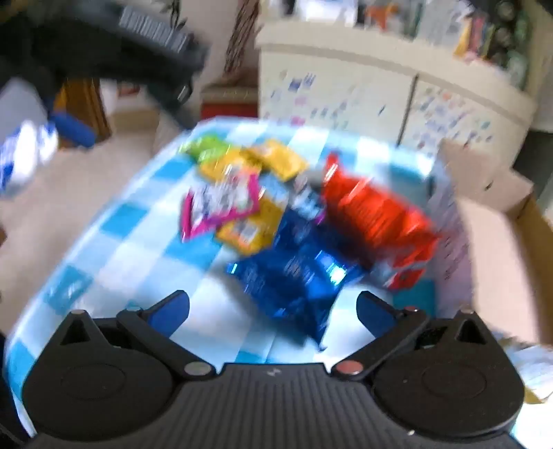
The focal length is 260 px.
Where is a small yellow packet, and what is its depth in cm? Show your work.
Position in the image: (231, 162)
Opposite edges: (198, 170), (251, 161)
Size in the image = sqrt((251 - 198)^2 + (170 - 161)^2) = 54 px
Physical size: about 6.7 cm
Depth = focal length * physical size / size in the image = 260 * 6.7 / 54 = 32.3 cm
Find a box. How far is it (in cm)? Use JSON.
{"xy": [494, 255], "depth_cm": 23.1}
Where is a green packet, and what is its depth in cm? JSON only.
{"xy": [208, 147], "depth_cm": 36.0}
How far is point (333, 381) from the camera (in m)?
0.051
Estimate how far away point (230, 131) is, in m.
0.435
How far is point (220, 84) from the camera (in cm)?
59.8
